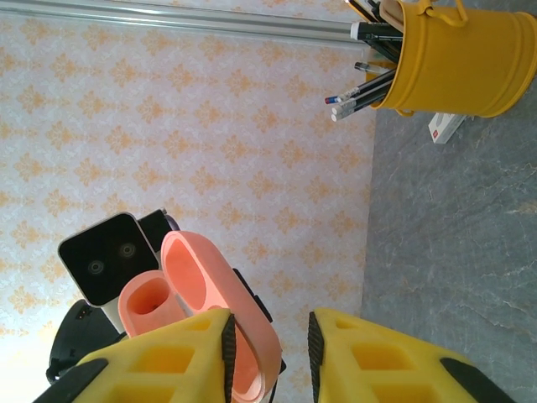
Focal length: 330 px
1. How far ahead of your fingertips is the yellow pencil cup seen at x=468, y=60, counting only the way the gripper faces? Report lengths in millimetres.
about 222 millimetres
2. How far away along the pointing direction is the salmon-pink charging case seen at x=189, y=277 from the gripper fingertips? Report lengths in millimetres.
about 21 millimetres
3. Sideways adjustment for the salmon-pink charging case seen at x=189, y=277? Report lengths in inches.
1.1 inches to the left
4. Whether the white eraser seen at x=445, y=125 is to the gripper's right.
yes
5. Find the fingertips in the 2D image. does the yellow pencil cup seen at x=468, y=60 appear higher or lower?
higher
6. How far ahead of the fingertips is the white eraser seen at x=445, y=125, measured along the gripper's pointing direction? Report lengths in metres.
about 0.301 metres
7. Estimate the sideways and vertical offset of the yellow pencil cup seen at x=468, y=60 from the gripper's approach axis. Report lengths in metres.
0.162 metres to the right, 0.058 metres up
